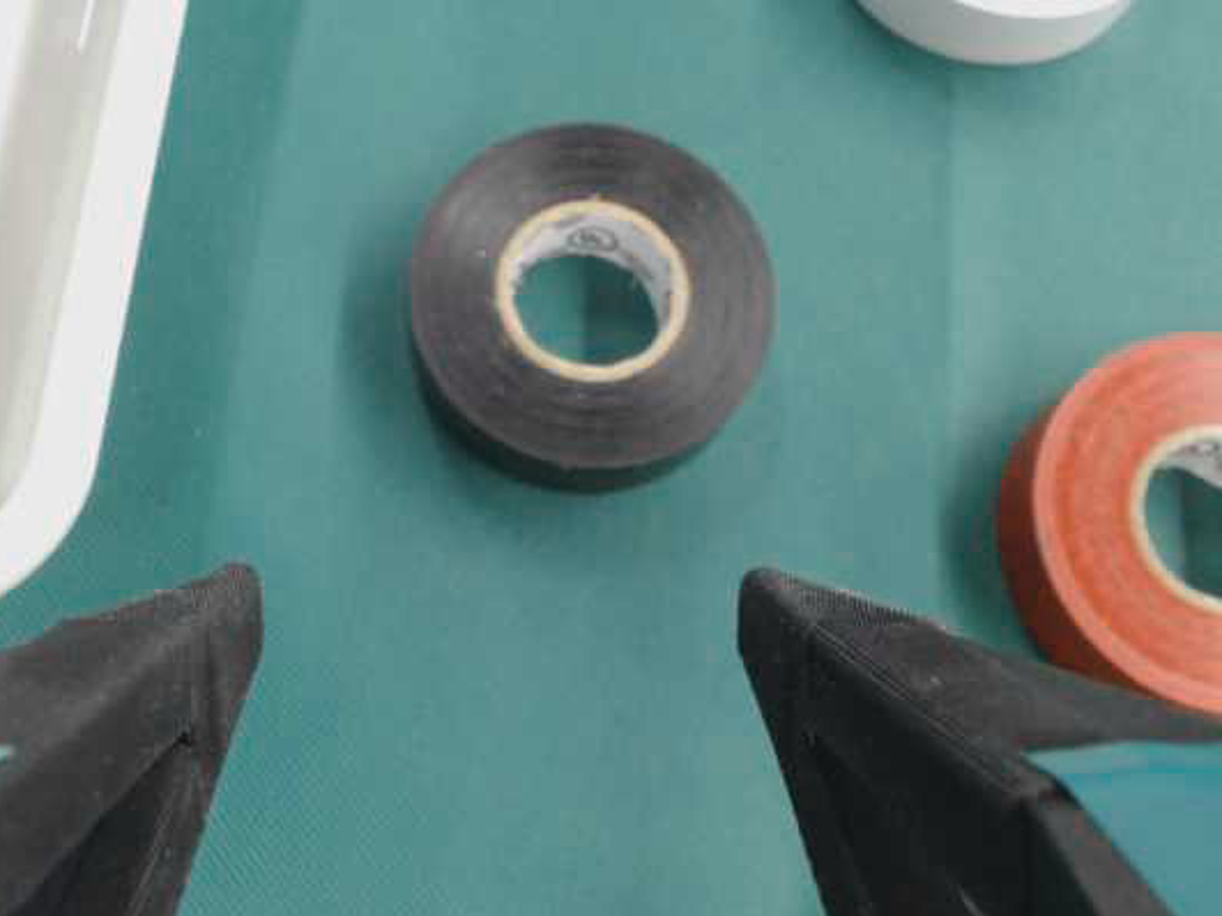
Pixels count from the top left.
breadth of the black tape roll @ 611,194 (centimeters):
6.9
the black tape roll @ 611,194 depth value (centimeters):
28.2
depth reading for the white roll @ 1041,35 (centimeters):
30.3
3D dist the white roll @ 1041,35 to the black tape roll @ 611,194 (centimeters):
10.2
